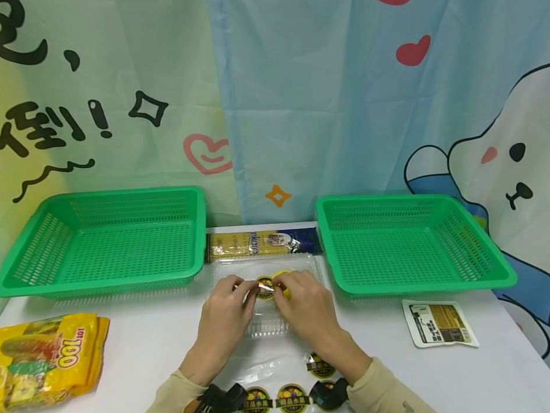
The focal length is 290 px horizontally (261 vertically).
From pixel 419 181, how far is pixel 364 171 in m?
0.167

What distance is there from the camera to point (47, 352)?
17.39 inches

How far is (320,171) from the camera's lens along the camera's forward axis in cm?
62.8

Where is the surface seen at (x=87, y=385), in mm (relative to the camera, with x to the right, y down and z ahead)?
(-287, 305, 440)

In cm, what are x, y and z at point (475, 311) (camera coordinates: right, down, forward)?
(40.3, 23.5, 58.2)

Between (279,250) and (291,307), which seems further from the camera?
(279,250)

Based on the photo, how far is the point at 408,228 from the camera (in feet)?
2.415

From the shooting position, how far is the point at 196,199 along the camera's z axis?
656mm

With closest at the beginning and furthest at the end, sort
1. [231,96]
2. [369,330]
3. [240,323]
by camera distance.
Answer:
1. [240,323]
2. [231,96]
3. [369,330]

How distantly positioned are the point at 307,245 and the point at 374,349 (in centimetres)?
25.5

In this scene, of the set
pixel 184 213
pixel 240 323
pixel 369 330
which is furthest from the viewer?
pixel 184 213

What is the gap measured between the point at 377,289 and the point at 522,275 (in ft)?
0.935

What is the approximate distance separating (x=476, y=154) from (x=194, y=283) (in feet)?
2.092

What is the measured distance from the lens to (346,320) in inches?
22.82

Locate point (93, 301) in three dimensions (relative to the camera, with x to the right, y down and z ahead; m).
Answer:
(-0.356, 0.208, 0.566)

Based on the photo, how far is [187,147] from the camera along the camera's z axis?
0.605 metres

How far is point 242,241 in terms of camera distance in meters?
0.663

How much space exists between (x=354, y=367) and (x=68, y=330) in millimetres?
456

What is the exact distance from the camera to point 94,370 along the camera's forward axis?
46.4 centimetres

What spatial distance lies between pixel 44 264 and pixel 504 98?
0.914 m

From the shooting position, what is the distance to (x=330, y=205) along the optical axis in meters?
0.666

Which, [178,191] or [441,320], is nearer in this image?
[441,320]
